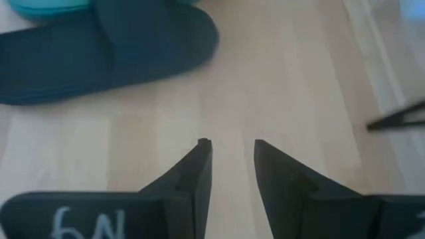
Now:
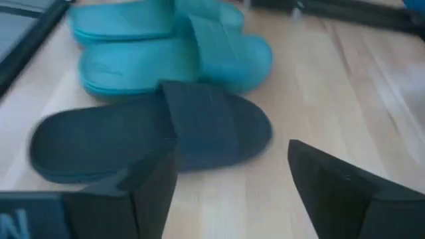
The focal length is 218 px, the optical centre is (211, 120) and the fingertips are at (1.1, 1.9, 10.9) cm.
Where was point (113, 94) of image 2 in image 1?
[45, 13]
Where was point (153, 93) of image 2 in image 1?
[87, 10]
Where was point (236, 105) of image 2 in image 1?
[180, 14]
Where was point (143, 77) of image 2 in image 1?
out of view
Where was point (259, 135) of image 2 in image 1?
[206, 44]
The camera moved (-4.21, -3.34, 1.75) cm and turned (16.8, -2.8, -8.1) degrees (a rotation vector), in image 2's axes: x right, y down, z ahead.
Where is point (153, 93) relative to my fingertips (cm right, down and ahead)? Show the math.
Same point in image 1: (87, 10)
Lens distortion: small
With the camera's turn undone = (87, 10) rotated by (-16.8, 2.8, 8.1) degrees = (123, 70)
Shift in x = 123 - 153 = -30 px
Pixels from centre = 123 - 211 = -88 px
Depth = (focal length * move right - pixels from centre * move ahead) / shift = (218 * (-4.21) - (-88) * 1.75) / (-30) = (-917.78 - (-154)) / (-30) = -763.78 / (-30) = 25.5 cm
Right of the camera = (x - centre x) * depth / focal length = (153 - 211) * 25.5 / 218 = -6.8 cm
Down from the camera = (y - centre y) * depth / focal length = (93 - 120) * 25.5 / 218 = -3.2 cm
From the fingertips = (right, down, depth) - fingertips = (-6.8, -3.2, 25.5) - (1.1, 1.9, 10.9) = (-7.9, -5.1, 14.6) cm
Between the fingers? no
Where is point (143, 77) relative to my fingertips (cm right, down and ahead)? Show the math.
Same point in image 1: out of view, so can't triangulate
Estimated depth: about 26.3 cm
Right of the camera = (x - centre x) * depth / focal length = (143 - 211) * 26.3 / 218 = -8.2 cm
Down from the camera = (y - centre y) * depth / focal length = (77 - 120) * 26.3 / 218 = -5.2 cm
From the fingertips = (right, down, depth) - fingertips = (-8.2, -5.2, 26.3) - (1.1, 1.9, 10.9) = (-9.3, -7.1, 15.4) cm
Between the fingers? no
